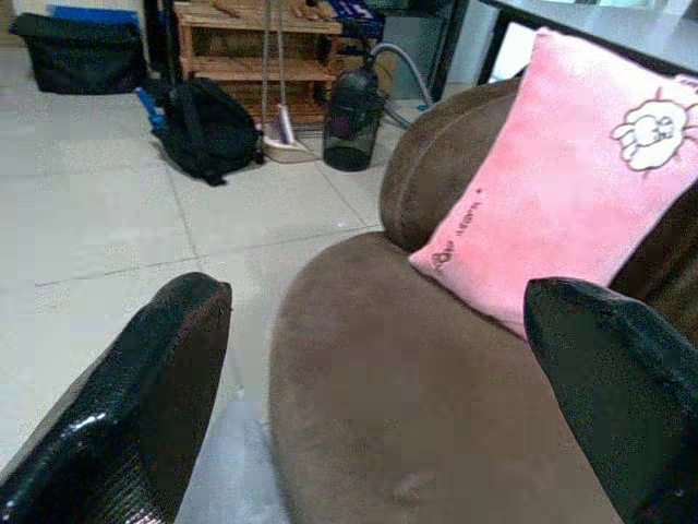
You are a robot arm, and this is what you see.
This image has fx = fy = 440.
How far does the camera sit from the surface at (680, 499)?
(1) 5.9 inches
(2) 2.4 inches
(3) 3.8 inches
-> 2
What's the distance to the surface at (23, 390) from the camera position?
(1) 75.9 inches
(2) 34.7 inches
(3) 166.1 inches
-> 2
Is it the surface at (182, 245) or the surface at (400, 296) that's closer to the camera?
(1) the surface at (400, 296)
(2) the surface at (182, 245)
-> 1
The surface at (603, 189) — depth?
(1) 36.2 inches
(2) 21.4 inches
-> 2
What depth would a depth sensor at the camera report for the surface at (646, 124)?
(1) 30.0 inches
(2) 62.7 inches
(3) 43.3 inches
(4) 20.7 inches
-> 4
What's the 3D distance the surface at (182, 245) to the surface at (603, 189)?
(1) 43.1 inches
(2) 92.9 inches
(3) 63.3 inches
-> 1
